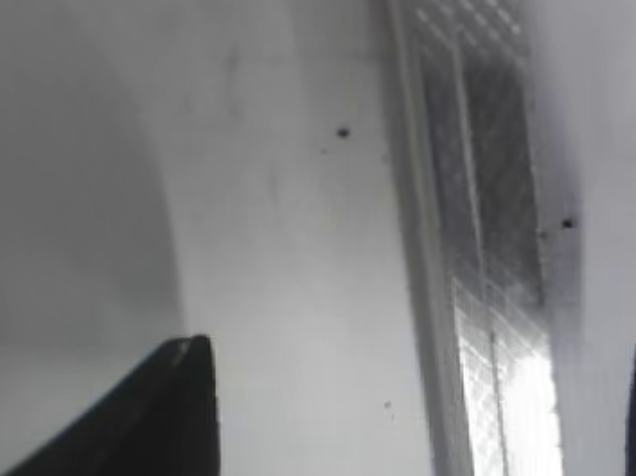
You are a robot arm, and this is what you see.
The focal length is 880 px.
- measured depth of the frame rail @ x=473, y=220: 5 in
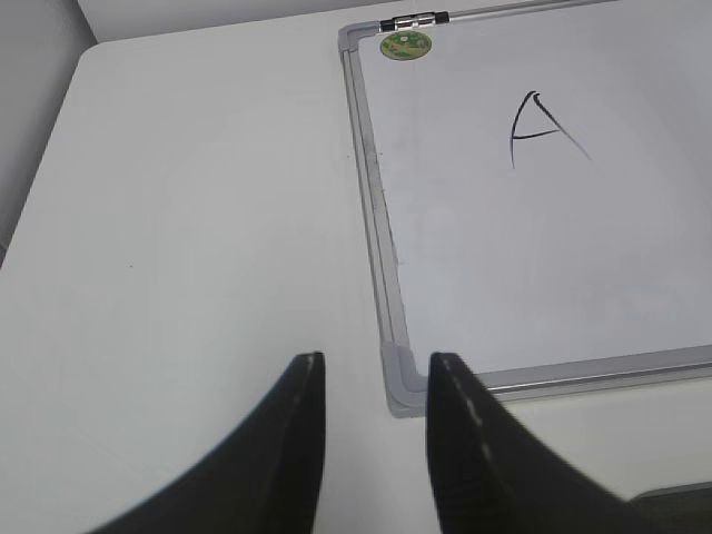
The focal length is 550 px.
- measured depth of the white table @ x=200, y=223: 18 in
